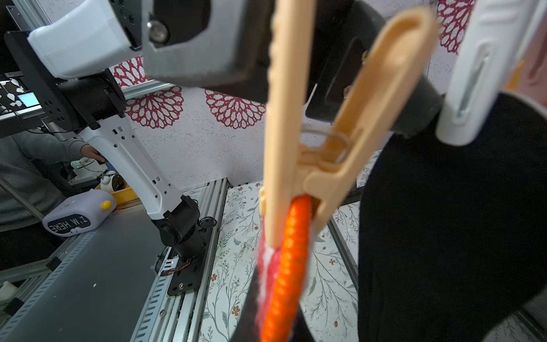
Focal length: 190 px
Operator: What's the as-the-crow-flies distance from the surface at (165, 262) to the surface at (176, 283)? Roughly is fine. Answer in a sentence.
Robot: The estimated distance from the surface at (176, 283) to the surface at (165, 262) is 4 in.
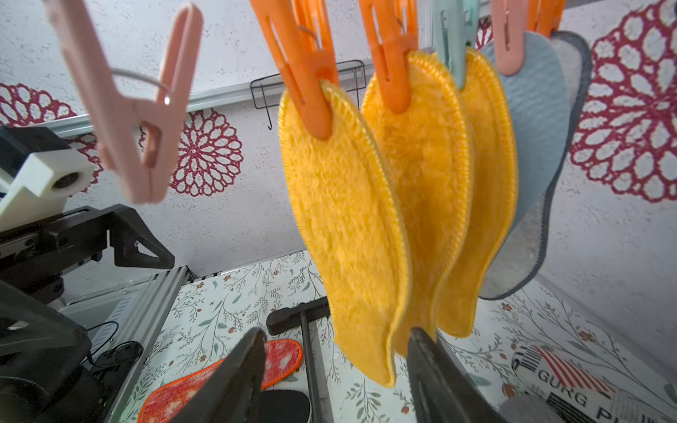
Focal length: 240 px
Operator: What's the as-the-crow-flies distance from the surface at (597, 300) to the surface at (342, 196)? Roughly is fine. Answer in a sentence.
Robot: The estimated distance from the surface at (342, 196) to the surface at (597, 300) is 21 in.
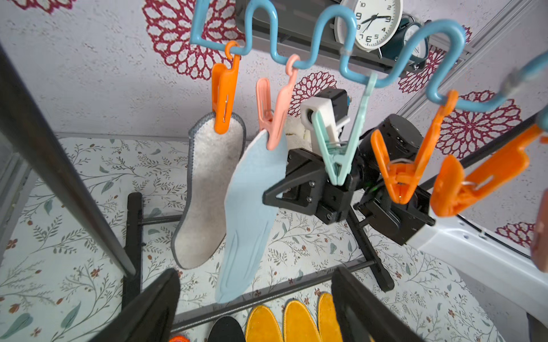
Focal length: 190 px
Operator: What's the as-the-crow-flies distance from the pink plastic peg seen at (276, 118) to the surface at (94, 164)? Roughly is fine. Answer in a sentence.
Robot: The estimated distance from the surface at (94, 164) to the pink plastic peg seen at (276, 118) is 19 in.
